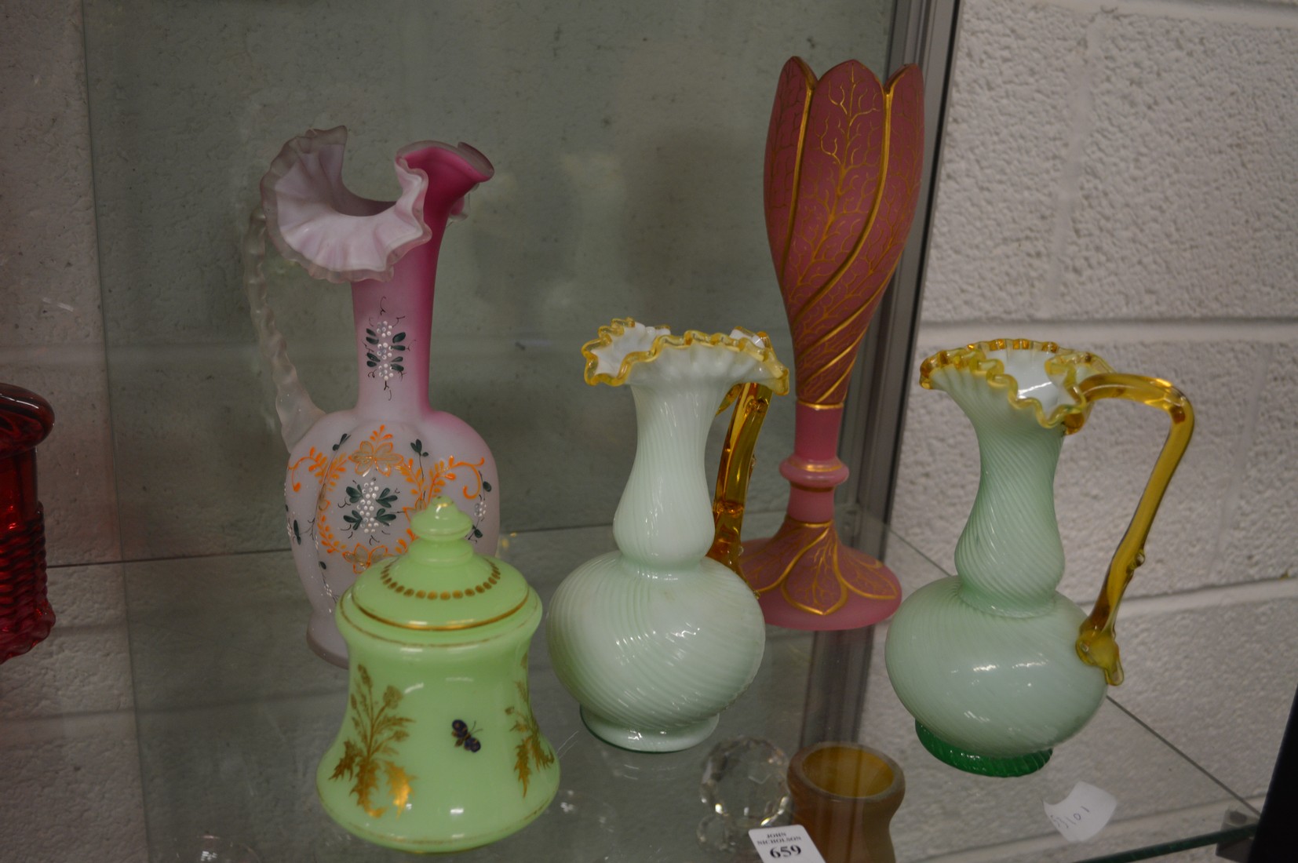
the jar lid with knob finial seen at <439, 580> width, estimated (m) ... 0.08
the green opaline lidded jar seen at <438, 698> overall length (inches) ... 6
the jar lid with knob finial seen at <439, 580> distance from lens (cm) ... 72
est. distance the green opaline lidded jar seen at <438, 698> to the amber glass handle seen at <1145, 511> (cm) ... 35
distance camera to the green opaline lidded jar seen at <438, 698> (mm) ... 711
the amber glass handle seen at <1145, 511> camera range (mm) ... 781
